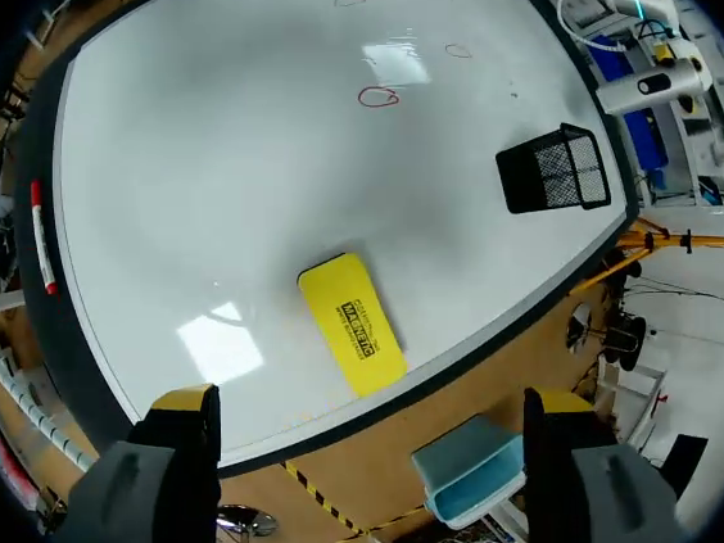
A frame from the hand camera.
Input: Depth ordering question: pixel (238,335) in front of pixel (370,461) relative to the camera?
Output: Yes.
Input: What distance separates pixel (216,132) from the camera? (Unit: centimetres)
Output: 18.3
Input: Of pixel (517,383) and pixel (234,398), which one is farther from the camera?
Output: pixel (517,383)
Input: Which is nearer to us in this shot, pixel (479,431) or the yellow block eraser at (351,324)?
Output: yellow block eraser at (351,324)
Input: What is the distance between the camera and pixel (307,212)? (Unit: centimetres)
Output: 20.8
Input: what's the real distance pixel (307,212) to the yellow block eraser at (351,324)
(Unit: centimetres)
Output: 9.3
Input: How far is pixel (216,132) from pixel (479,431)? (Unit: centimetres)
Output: 147.6
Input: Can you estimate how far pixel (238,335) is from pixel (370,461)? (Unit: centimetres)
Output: 126.2
